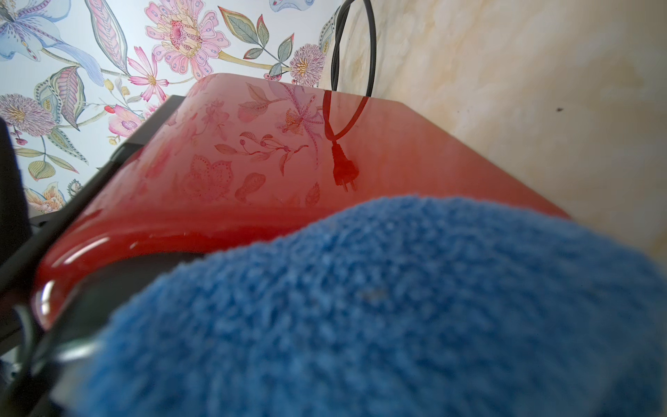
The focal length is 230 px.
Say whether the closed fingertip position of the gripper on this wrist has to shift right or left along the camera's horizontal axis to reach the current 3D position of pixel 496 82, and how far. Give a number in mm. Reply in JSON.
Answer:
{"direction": "right", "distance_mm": 108}

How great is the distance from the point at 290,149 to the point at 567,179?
13.3cm

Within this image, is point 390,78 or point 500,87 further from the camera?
point 390,78

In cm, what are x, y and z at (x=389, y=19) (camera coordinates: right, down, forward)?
(7.4, -19.6, 27.3)

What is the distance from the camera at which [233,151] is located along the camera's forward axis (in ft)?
0.33

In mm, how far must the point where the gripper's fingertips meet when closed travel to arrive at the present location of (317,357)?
51

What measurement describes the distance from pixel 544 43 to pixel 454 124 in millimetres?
60

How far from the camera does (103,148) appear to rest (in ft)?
1.98

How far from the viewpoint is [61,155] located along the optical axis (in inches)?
23.65

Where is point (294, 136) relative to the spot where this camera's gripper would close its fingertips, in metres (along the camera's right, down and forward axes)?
(-0.017, -0.082, 0.028)

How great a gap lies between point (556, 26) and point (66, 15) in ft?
2.31

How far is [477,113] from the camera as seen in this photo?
15.9 cm

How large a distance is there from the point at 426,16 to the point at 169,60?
52.1cm

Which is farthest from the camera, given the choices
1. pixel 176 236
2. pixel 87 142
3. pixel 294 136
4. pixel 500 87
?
pixel 87 142

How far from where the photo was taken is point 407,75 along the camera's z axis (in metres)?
0.23

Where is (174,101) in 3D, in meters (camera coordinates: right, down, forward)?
(-0.088, -0.053, 0.136)

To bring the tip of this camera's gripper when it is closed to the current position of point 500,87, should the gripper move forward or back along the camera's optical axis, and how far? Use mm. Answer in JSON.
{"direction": "forward", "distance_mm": 50}

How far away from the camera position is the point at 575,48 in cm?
11.2

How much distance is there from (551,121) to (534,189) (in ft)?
0.11

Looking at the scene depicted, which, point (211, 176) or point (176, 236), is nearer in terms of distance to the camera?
point (176, 236)

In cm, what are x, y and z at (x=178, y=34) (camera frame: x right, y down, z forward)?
(-29.6, -30.9, 46.6)

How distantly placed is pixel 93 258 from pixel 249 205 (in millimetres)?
42

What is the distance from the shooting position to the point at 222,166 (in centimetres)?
9.1

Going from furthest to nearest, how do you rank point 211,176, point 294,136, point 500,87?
1. point 500,87
2. point 294,136
3. point 211,176

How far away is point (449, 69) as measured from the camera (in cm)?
18.3

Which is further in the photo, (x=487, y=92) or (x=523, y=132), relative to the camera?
(x=487, y=92)

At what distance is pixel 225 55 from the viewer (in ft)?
1.65
